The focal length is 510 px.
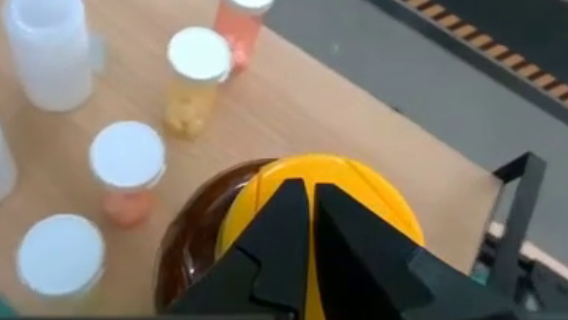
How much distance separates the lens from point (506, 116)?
165.4cm

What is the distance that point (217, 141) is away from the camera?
0.259 m

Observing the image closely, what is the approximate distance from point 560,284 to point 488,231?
16.0cm

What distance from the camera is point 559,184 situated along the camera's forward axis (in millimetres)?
1605

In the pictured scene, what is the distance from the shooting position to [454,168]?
0.295m

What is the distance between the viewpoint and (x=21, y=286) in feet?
0.691

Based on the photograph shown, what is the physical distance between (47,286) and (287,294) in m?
0.120

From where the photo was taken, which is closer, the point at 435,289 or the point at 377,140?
the point at 435,289

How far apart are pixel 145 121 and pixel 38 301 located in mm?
94

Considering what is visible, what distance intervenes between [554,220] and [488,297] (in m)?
1.683

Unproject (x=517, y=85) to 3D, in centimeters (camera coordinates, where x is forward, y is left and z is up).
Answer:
(171.5, -78.2, 25.2)

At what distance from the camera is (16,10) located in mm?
191

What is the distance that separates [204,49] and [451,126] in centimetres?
148.0

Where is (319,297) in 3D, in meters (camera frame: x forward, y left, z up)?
(0.100, -0.007, -0.026)

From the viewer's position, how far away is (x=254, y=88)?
0.277 meters

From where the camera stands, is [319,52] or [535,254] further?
[319,52]

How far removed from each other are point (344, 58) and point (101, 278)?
141.7 cm

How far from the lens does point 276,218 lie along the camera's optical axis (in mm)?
87

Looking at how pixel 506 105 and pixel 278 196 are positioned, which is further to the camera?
pixel 506 105

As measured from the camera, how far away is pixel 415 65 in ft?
5.349

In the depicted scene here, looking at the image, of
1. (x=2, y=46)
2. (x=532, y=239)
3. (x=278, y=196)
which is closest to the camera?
(x=278, y=196)

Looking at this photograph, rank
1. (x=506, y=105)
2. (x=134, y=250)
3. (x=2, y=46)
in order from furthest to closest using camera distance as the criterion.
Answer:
(x=506, y=105)
(x=2, y=46)
(x=134, y=250)

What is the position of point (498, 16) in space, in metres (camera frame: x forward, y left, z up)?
(1.814, -0.769, 0.517)
